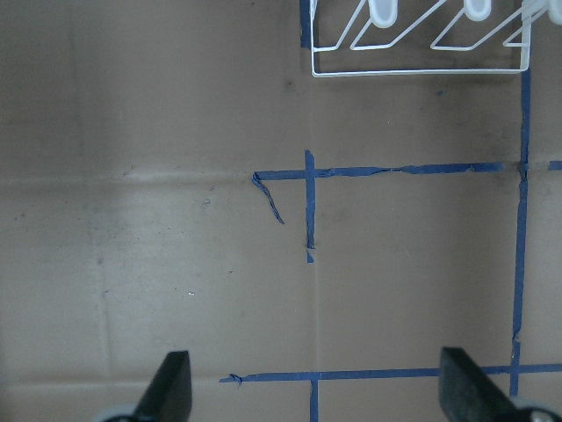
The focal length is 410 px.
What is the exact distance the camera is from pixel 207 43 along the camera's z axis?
44.2 centimetres

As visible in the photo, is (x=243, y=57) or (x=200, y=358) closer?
(x=243, y=57)

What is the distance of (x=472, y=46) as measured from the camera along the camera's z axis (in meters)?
0.44

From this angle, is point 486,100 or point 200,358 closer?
point 486,100

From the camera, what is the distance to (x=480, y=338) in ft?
1.58

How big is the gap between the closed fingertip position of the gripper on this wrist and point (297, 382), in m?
0.36

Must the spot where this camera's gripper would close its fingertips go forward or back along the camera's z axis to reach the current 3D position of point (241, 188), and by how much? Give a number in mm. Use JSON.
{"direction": "forward", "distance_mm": 302}

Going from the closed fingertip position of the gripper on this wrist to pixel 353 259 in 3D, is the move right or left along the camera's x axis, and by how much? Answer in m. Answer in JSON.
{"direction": "right", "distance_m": 0.070}

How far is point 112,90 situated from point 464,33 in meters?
0.39

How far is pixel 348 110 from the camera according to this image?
0.45 metres

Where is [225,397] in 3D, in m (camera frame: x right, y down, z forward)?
(-0.070, 0.226, 0.494)

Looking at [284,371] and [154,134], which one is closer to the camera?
[154,134]

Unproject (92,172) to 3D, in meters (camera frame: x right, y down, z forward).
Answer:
(-0.214, -0.043, 0.460)

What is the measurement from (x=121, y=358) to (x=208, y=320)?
116mm

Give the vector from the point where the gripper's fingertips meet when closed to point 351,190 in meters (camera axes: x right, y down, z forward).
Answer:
(0.066, -0.081, 0.301)

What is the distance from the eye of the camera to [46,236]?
47.0 cm

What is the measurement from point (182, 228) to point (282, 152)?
0.14m

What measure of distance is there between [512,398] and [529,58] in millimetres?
396

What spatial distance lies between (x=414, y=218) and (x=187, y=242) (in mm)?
261

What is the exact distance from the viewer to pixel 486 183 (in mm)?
460

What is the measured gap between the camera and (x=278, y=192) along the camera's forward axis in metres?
0.46

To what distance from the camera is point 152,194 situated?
46.3 centimetres

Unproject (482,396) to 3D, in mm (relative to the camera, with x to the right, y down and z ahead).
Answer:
(56, 52, 114)

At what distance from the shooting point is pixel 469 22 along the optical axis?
436mm

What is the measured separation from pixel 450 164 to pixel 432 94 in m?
0.08
